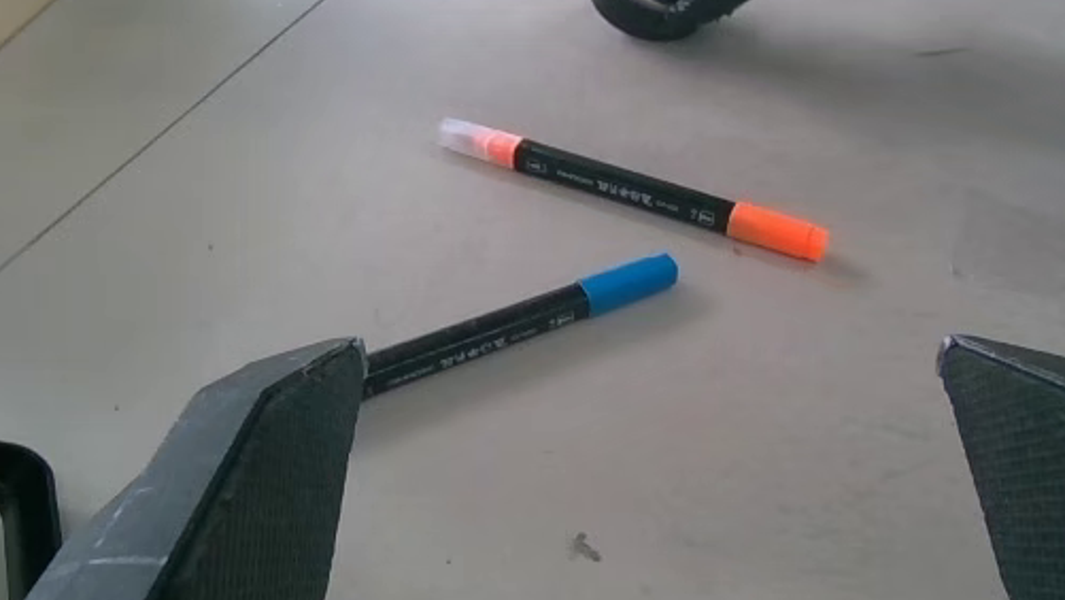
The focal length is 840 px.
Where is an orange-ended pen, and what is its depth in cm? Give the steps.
Location: (747, 222)
Edges: (440, 130), (824, 245)
Size in pixels = sqrt((824 - 440)**2 + (245 - 130)**2) = 401 px
True size ~ 14.6 cm
Depth = focal length * true size / size in pixels = 840 * 14.6 / 401 = 30.6 cm
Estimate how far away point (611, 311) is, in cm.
25.8
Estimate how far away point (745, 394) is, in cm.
23.8
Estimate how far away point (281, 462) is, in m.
0.076
